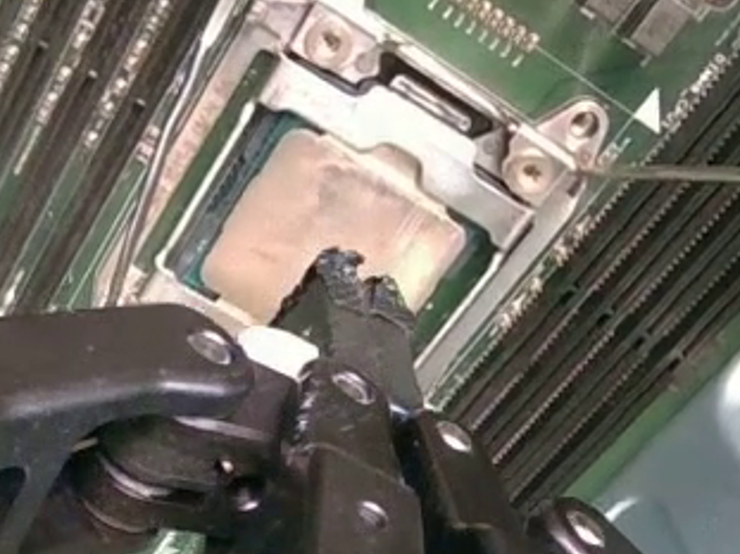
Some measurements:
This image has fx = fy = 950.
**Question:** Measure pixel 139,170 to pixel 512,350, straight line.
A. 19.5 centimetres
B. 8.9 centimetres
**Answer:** B.

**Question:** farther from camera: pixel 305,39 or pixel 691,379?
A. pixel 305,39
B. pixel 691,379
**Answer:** B.

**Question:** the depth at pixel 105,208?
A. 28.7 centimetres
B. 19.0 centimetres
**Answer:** B.

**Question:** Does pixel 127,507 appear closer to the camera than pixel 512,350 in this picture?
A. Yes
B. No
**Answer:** A.

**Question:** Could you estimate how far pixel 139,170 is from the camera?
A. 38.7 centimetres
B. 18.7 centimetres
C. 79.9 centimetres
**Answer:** B.

